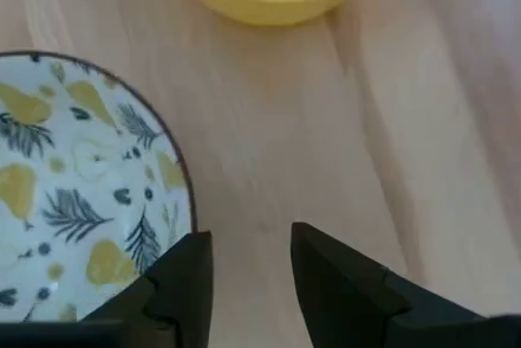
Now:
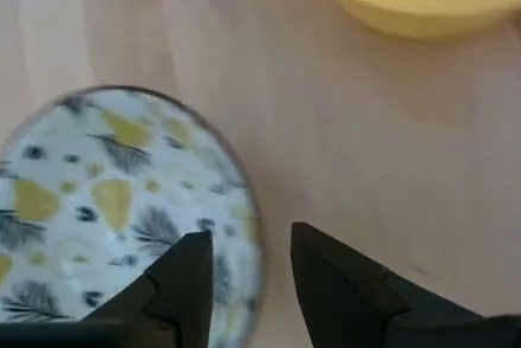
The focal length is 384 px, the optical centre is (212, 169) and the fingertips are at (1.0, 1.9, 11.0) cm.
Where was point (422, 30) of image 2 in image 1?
[260, 17]
